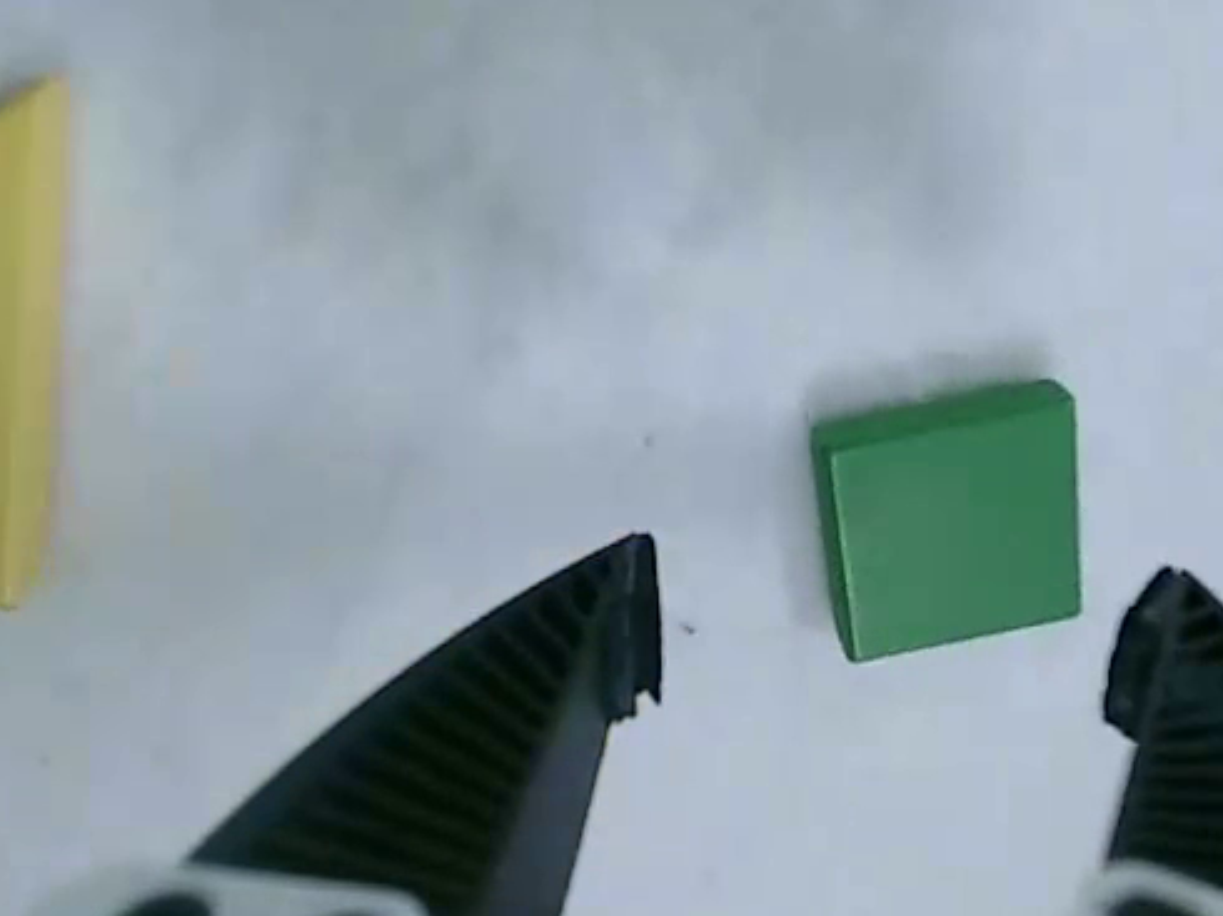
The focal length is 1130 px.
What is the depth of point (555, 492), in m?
0.167
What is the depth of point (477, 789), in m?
0.090
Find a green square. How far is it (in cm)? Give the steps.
Location: (952, 517)
Endpoints: (823, 543), (1077, 490)
Apparent span = √((1077 - 823)² + (543 - 490)²) = 259 px
Real span ≈ 4.0 cm
Depth = focal length · real span / apparent span = 1130 · 4.0 / 259 = 17.5 cm
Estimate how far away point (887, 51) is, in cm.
15.0
